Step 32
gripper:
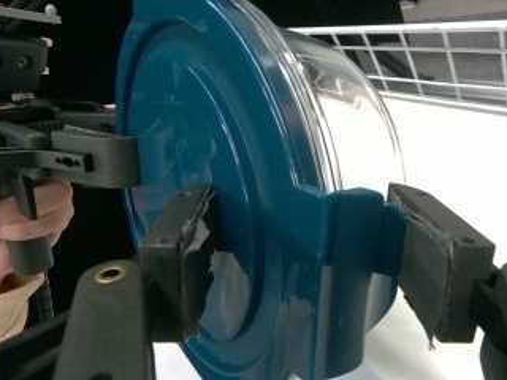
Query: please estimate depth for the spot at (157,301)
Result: 6.9cm
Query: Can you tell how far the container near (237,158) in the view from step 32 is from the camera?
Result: 8.6cm
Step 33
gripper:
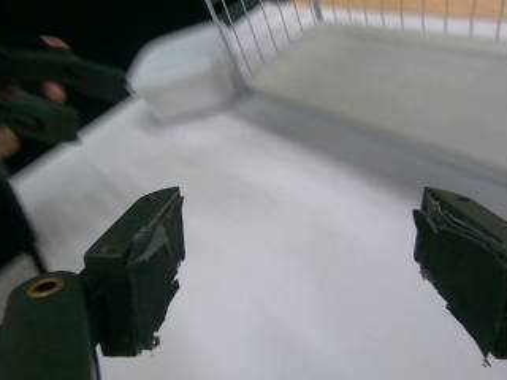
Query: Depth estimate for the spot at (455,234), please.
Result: 7.9cm
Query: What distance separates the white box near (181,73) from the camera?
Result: 39.5cm
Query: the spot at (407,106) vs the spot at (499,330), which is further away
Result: the spot at (407,106)
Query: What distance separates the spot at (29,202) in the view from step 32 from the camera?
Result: 18.8cm
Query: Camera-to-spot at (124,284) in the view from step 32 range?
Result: 6.2cm
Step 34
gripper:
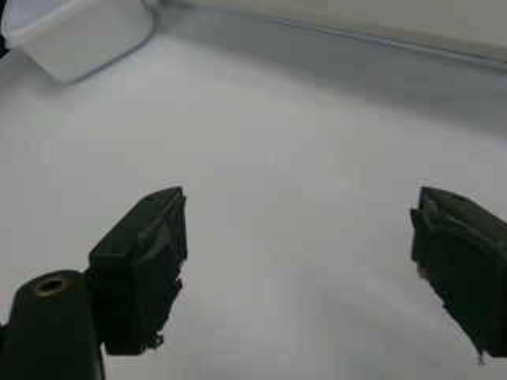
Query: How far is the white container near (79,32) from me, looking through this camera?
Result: 32.1cm
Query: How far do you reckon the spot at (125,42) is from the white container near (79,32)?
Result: 4.0cm
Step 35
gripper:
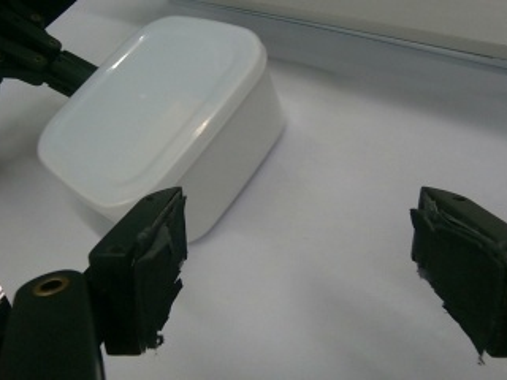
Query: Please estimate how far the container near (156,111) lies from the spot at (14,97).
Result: 29.7cm
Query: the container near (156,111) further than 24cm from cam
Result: no
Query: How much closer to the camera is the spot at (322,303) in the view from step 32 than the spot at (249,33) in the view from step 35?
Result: 11.3cm
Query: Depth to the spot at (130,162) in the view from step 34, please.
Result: 26.3cm
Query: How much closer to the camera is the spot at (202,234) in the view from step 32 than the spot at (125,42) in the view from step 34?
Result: 26.1cm
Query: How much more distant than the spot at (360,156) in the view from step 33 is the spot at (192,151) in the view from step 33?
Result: 8.6cm
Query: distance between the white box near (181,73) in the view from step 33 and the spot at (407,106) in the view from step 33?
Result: 24.6cm
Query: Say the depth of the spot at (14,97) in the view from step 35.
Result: 38.6cm
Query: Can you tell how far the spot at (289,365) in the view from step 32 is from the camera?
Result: 8.6cm
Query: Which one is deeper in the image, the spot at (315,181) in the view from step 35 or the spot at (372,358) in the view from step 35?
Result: the spot at (315,181) in the view from step 35
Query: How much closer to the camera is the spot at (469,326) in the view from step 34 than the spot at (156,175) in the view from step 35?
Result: 8.6cm
